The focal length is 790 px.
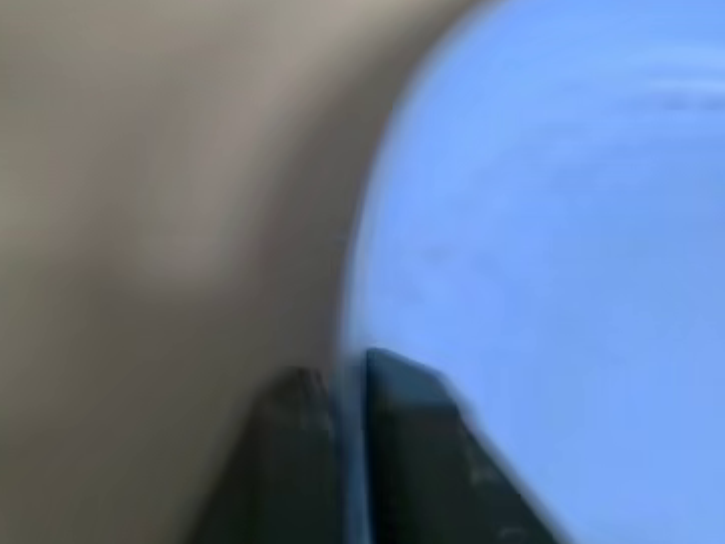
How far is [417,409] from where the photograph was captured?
8.0 cm

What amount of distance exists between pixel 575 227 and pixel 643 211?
1.6cm

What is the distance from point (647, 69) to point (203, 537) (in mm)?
126

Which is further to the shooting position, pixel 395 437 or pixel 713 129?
pixel 713 129

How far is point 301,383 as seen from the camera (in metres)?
0.082

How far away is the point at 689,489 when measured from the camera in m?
0.127

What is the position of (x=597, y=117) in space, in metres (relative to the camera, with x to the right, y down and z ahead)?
(0.041, -0.027, 0.147)

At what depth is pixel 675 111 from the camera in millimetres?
157

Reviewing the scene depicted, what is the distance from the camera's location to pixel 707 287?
14.7cm

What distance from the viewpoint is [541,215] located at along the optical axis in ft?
0.442

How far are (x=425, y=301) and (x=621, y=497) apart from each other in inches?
1.63

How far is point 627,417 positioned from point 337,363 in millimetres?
48

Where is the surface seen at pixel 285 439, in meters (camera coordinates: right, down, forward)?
(-0.007, 0.016, 0.073)

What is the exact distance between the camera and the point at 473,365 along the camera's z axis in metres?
0.119

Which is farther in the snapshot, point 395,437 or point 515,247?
point 515,247

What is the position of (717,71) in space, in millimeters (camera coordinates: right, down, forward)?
(67, -38, 164)

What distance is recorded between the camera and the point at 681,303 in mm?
142

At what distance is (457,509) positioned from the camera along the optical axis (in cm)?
6.9
